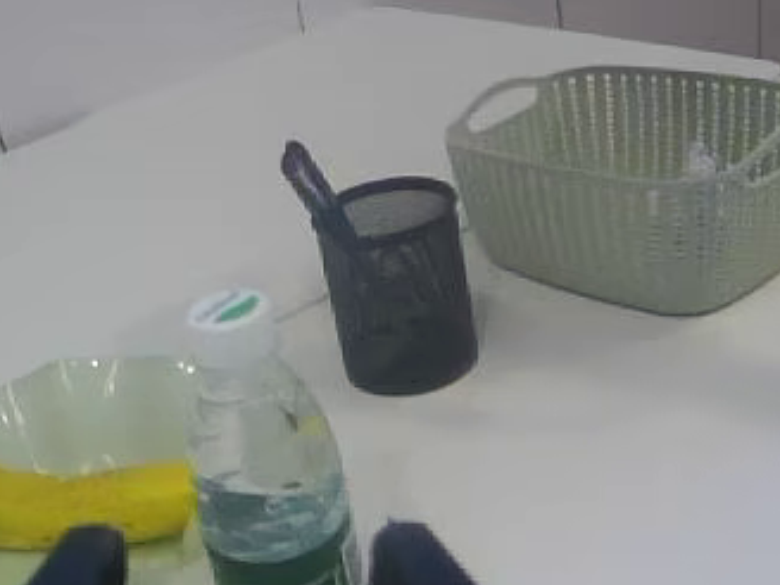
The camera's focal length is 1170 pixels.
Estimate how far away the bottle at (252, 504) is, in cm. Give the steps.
Actual span ~ 5.5 cm
Opposite edges: (201, 515), (343, 485)
Span in the image = sqrt((343 - 201)**2 + (515 - 485)**2) = 145 px
Distance from the camera = focal length * actual span / span in the image = 1170 * 5.5 / 145 = 44.4 cm
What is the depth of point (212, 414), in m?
0.427
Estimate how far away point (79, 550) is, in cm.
11.1
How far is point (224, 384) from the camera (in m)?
0.419
